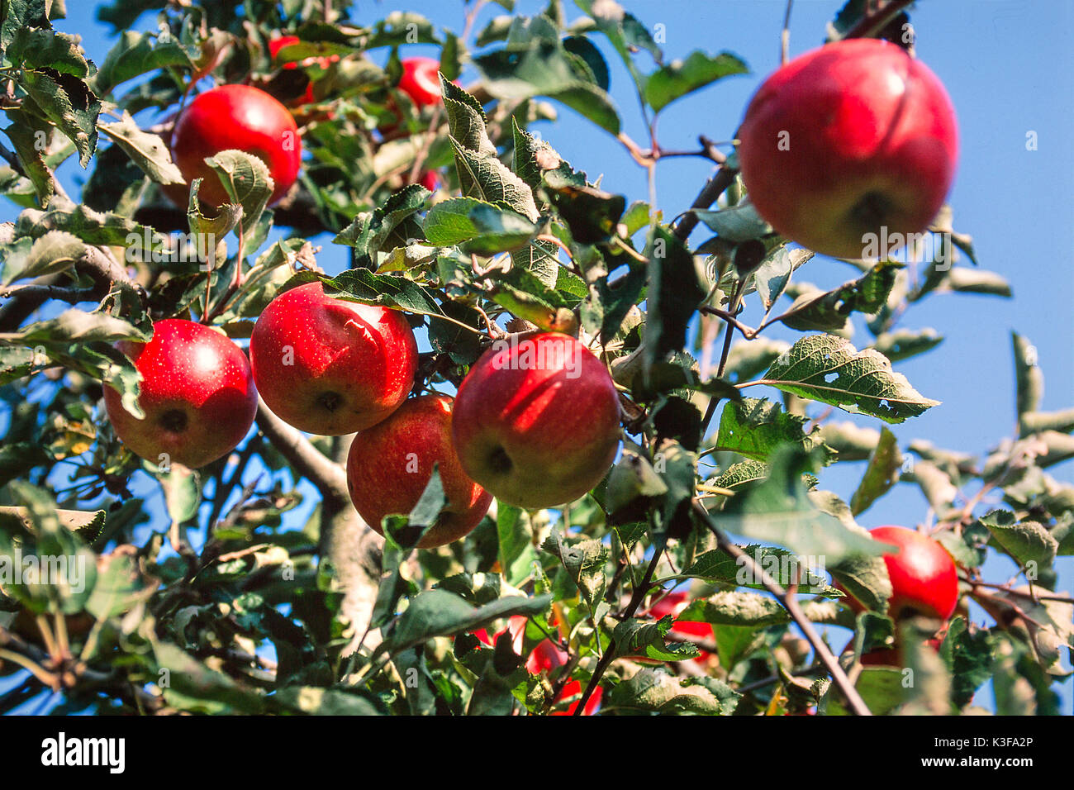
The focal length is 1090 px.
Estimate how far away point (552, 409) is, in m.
0.414
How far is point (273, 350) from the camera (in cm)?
50.1
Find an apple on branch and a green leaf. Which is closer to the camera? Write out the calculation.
Apple on branch: pixel (849, 149), depth: about 37.0 cm
Green leaf: pixel (845, 379), depth: about 46.4 cm
Comparison: 37.0 < 46.4
Closer: apple on branch
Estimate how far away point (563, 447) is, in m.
0.415
